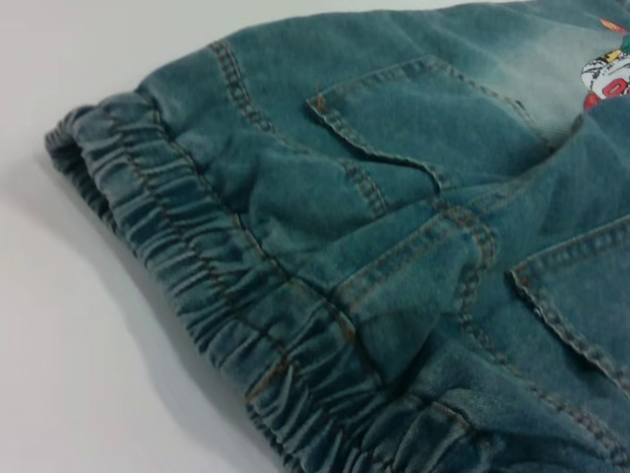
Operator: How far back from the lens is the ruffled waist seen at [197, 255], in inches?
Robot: ~8.7 in
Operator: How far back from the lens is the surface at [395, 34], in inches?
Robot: ~14.5 in
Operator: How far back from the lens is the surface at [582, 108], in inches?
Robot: ~15.2 in
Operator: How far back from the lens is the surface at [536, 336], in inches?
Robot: ~9.8 in
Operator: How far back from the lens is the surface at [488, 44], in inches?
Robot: ~16.1 in
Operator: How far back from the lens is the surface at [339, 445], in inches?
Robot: ~7.7 in
